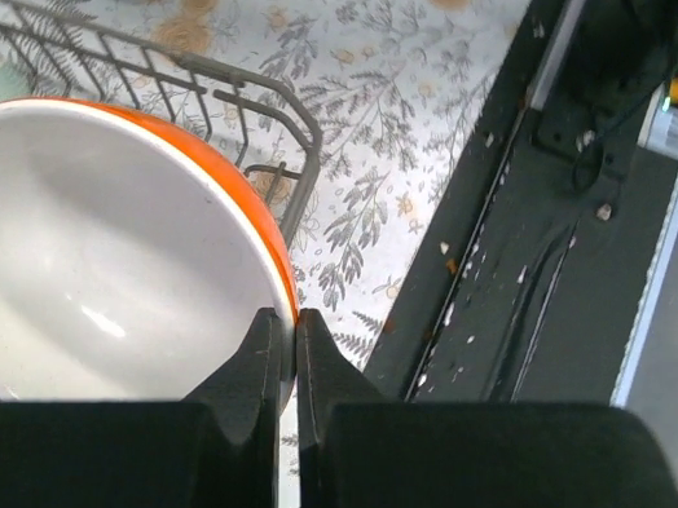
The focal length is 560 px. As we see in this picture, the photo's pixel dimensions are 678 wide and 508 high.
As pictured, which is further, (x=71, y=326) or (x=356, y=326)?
(x=356, y=326)

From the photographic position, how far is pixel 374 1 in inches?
17.65

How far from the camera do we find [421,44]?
0.44 m

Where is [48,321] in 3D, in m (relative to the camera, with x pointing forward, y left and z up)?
(0.179, 0.097, -0.023)

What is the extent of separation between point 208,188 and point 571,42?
41.4cm

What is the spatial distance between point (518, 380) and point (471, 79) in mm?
228

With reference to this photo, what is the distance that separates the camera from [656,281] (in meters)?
0.40

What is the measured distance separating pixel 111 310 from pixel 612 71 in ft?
1.30

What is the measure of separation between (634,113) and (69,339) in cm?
41.9

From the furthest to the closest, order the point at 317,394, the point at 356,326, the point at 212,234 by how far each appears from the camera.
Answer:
1. the point at 356,326
2. the point at 212,234
3. the point at 317,394

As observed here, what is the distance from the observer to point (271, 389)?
0.298 feet

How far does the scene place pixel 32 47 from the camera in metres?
0.42

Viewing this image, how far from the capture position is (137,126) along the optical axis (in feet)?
0.40

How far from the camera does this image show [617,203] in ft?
1.35

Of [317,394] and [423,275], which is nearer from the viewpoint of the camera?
[317,394]

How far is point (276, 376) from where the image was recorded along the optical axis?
95 mm

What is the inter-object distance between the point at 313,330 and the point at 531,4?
17.03 inches

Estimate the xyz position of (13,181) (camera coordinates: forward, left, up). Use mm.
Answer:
(155, 95, 21)

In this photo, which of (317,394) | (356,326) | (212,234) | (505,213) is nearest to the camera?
(317,394)

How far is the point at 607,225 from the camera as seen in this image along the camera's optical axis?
0.41 m

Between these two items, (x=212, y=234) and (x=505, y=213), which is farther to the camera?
(x=505, y=213)

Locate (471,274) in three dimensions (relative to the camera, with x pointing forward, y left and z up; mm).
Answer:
(395, -92, -14)

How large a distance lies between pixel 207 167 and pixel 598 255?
348 millimetres
